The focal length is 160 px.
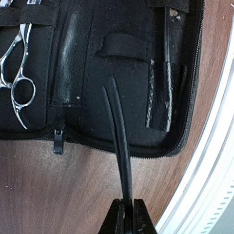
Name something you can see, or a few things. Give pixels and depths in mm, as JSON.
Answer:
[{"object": "thin black hair clip", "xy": [120, 141], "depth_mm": 86}]

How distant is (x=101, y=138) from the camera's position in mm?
137

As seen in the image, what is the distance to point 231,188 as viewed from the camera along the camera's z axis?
0.196 metres

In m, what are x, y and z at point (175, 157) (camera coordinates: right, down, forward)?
(0.065, 0.045, 0.170)

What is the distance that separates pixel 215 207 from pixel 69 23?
0.307 metres

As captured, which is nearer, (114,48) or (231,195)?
(114,48)

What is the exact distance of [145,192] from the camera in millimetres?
173

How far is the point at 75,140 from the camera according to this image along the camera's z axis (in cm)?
13.6

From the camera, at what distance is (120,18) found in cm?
11.8

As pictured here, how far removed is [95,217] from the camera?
0.170 metres

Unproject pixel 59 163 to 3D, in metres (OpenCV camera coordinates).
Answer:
(-0.057, 0.045, 0.150)

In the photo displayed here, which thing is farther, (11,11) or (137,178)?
(137,178)

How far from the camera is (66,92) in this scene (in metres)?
0.130

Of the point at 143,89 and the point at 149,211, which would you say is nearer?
the point at 143,89

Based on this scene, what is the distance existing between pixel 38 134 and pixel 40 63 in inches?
2.33

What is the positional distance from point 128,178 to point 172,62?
91mm

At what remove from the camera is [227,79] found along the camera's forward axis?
16.2 cm

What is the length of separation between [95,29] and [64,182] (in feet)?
0.484
